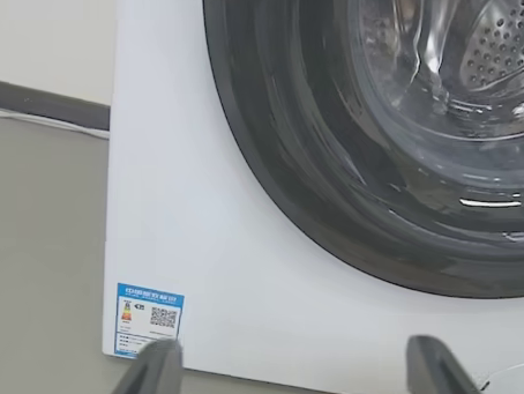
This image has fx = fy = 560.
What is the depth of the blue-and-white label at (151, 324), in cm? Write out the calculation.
Real span ≈ 6.6 cm
Edge pixels: (117, 319), (178, 328)
Apparent span = √((178 - 117)² + (328 - 319)²) = 62 px
Distance = focal length × real span / apparent span = 560 × 6.6 / 62 = 59.6 cm
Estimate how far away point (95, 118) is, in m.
1.01
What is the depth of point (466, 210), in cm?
48.7
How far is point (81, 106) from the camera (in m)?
1.01
